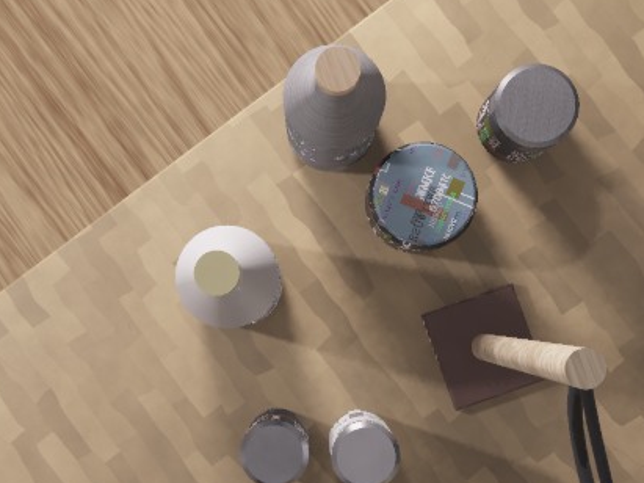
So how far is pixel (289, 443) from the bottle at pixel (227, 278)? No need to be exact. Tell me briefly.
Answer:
A straight line from pixel (289, 443) to the bottle at pixel (227, 278) would be 21 cm long.
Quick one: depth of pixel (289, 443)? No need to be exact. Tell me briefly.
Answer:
The depth of pixel (289, 443) is 107 cm.
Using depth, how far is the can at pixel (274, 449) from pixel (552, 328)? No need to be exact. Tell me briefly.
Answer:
The 3D distance between the can at pixel (274, 449) and pixel (552, 328) comes to 29 cm.
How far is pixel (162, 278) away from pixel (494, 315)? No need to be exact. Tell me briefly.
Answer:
The distance of pixel (162, 278) from pixel (494, 315) is about 29 cm.
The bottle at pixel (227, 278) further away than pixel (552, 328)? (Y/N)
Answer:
N
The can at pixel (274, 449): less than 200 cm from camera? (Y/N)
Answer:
Y
